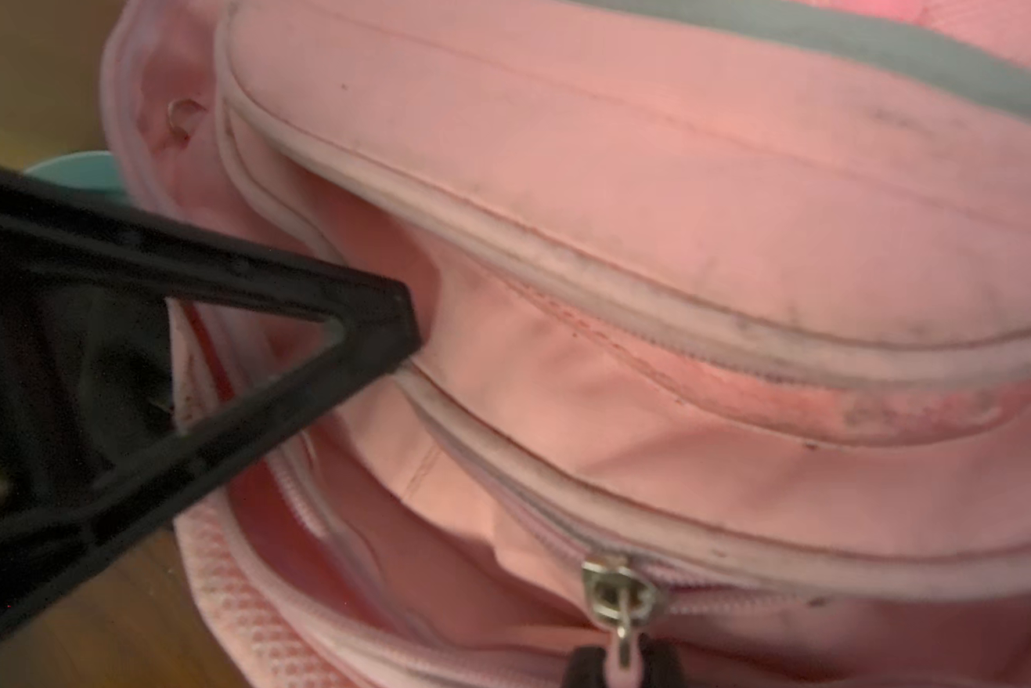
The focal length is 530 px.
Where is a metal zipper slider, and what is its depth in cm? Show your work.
Pixel: (625, 588)
Endpoints: (596, 619), (657, 586)
Size in the image = sqrt((657 - 596)^2 + (619 - 586)^2) = 69 px
Real size: about 1.4 cm
Distance = focal length * real size / size in the image = 530 * 1.4 / 69 = 10.8 cm
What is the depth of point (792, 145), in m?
0.088
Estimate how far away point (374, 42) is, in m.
0.127
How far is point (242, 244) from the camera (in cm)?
10.6
